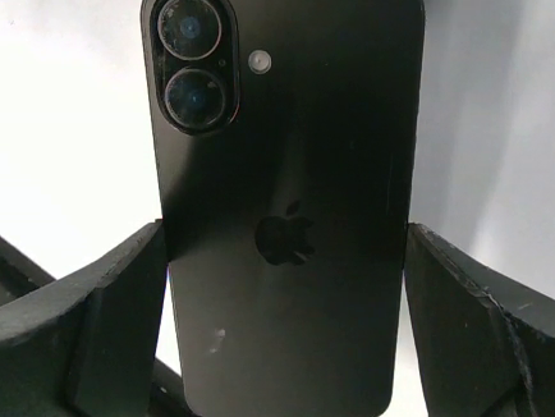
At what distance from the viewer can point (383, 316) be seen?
0.155 meters

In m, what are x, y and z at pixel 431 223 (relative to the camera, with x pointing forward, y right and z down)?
(0.193, 0.060, 0.006)

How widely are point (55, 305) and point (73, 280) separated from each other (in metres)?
0.013

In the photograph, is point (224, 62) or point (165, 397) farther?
point (165, 397)

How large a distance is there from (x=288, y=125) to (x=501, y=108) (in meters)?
0.086

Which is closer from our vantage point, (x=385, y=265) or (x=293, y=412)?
(x=385, y=265)

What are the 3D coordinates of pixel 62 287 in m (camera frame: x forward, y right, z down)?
(0.099, -0.042, 0.015)

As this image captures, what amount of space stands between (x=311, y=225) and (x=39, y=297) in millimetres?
74

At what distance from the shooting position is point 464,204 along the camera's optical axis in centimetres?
18.4

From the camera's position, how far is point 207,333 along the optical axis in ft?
0.532

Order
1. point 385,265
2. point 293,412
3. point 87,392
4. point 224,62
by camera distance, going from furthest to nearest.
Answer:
point 293,412 → point 385,265 → point 224,62 → point 87,392

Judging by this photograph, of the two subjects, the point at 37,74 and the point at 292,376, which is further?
the point at 37,74

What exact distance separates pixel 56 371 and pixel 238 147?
74 millimetres

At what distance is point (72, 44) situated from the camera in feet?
1.030

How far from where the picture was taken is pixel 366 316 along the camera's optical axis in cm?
15.5

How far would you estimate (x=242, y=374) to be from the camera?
167 mm

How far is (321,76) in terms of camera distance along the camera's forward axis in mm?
127

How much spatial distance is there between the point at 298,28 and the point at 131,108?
190 millimetres

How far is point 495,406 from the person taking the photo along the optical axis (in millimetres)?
85

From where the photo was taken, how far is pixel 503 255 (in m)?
0.179

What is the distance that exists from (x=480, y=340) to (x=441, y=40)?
0.412ft

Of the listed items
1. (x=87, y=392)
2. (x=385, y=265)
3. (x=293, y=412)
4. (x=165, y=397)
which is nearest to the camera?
(x=87, y=392)

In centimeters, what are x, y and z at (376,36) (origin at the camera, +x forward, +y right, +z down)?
(12.3, 2.5, -4.3)
